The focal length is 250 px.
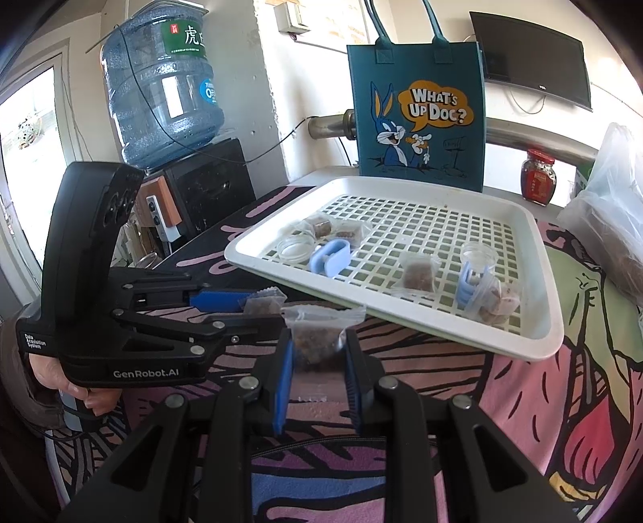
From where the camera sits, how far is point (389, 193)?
34.8 cm

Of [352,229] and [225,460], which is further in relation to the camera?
[352,229]

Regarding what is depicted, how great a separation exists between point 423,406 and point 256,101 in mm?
618

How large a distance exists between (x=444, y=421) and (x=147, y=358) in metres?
0.118

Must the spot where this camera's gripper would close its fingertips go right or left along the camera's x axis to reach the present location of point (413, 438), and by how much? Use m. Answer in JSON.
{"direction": "right", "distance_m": 0.024}

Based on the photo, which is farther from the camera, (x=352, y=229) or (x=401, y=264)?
(x=352, y=229)

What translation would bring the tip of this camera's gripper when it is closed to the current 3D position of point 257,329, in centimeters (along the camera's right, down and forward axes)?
(-3.9, -0.1, 1.7)

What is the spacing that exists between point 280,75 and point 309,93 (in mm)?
115

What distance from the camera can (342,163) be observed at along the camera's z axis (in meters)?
0.733

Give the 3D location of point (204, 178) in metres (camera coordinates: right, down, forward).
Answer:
(-0.237, -0.193, 0.448)

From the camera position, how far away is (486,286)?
14.1 centimetres

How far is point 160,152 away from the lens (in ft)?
1.233

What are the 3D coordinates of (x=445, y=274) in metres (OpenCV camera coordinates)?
(0.115, 0.002, 0.203)

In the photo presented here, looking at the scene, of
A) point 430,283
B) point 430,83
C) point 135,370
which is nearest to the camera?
point 135,370

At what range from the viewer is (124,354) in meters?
0.079

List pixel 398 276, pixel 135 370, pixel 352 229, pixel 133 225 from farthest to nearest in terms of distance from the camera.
1. pixel 133 225
2. pixel 352 229
3. pixel 398 276
4. pixel 135 370

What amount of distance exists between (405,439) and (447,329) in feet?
0.311

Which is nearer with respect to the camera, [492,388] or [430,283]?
[492,388]

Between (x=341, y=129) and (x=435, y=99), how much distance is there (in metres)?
0.258

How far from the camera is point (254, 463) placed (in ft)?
0.367

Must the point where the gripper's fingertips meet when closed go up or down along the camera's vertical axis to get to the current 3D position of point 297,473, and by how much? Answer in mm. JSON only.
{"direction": "down", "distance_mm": 78}

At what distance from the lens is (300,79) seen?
48.3 centimetres

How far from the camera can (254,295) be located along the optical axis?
0.183 metres

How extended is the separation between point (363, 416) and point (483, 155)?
0.442 m

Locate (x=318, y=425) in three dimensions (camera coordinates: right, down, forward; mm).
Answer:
(0, 94, 130)

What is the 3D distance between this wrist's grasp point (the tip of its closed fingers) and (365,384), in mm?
54

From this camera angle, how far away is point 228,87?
464 mm
